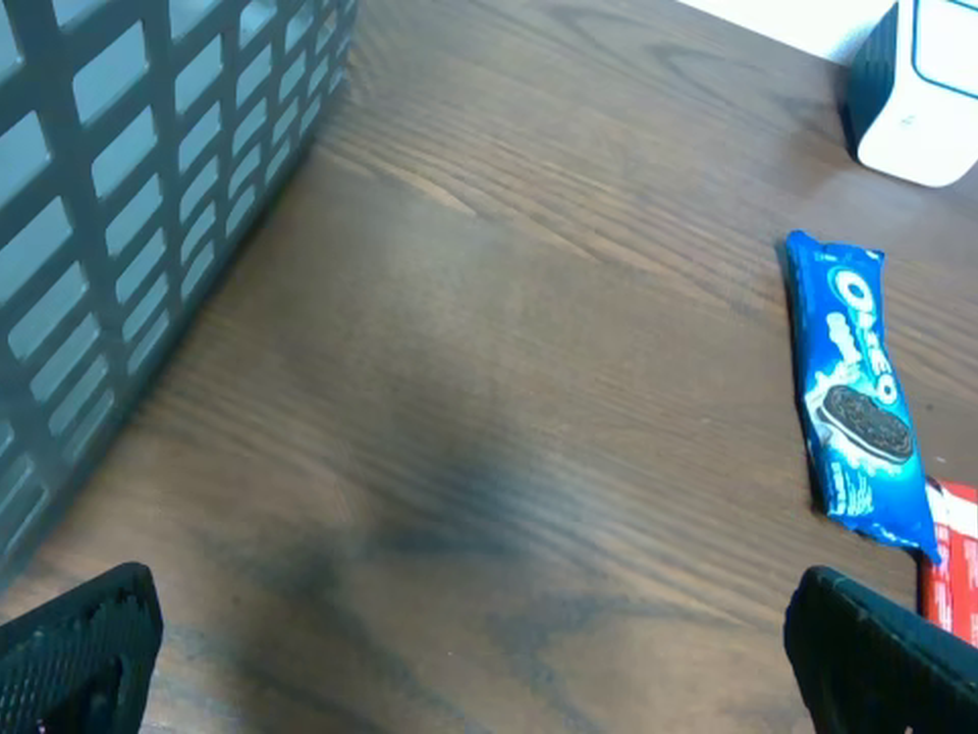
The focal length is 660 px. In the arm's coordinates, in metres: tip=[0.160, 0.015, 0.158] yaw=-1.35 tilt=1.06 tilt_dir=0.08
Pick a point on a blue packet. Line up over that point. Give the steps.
Blue packet: pixel (868, 478)
Going straight down, the gripper lands at: (350, 722)
Gap right in the image ≈ 0.239 m
Gap up in the image ≈ 0.109 m
Image right, in the arm's axes = (cos(yaw), sin(yaw)) = (cos(-1.35), sin(-1.35)) = (0.219, -0.976)
Image up, in the arm's axes = (-sin(yaw), cos(yaw)) = (0.976, 0.219)
Move = gap right × image right + gap up × image up = 0.239 × (0.219, -0.976) + 0.109 × (0.976, 0.219) = (0.159, -0.209) m
New position = tip + move = (0.160, 0.015) + (0.159, -0.209) = (0.319, -0.194) m
Distance to move = √(0.159² + (-0.209)²) = 0.263 m
Lined up before the move (within 0.02 m)? 0.263 ≥ 0.02, so no
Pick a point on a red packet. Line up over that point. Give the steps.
Red packet: pixel (950, 580)
Going straight down, the gripper lands at: (350, 722)
Gap right in the image ≈ 0.281 m
Gap up in the image ≈ 0.066 m
Image right, in the arm's axes = (cos(yaw), sin(yaw)) = (cos(-1.35), sin(-1.35)) = (0.219, -0.976)
Image up, in the arm's axes = (-sin(yaw), cos(yaw)) = (0.976, 0.219)
Move = gap right × image right + gap up × image up = 0.281 × (0.219, -0.976) + 0.066 × (0.976, 0.219) = (0.126, -0.260) m
New position = tip + move = (0.160, 0.015) + (0.126, -0.260) = (0.286, -0.245) m
Distance to move = √(0.126² + (-0.260)²) = 0.289 m
Lined up before the move (within 0.02 m)? 0.289 ≥ 0.02, so no
